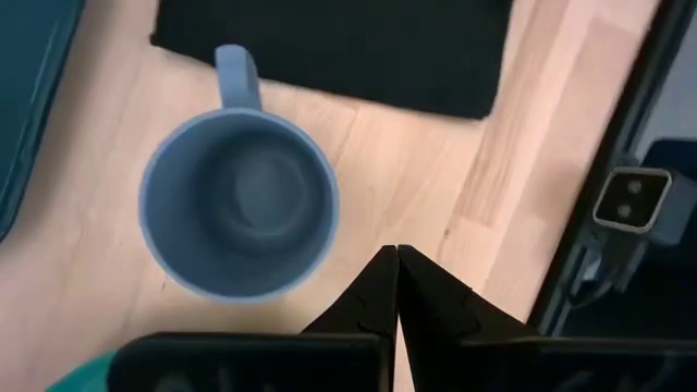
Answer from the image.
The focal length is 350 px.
Please find the distance between the blue-grey mug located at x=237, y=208 and the gripper's fingertips. -> 15.4 cm
Please find the distance between the handle and the gripper's fingertips. -> 10.7 cm
